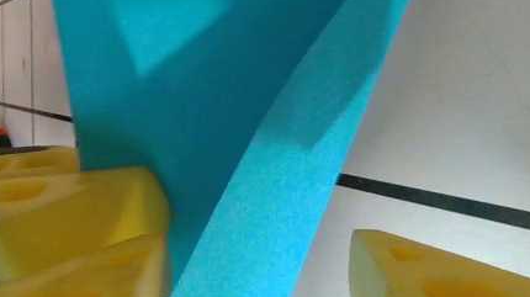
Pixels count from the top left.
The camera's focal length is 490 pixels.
Input: Aligning with the plane at (224, 88). Lateral correction? Vertical correction?
A. left by 1 cm and up by 2 cm
B. left by 1 cm and down by 2 cm
Output: A. left by 1 cm and up by 2 cm
Input: Ignoring left-right and up-down, how far ahead of the fingers along the approach axis is the plane at (224, 88)?
A. 6 cm
B. 3 cm
Output: B. 3 cm
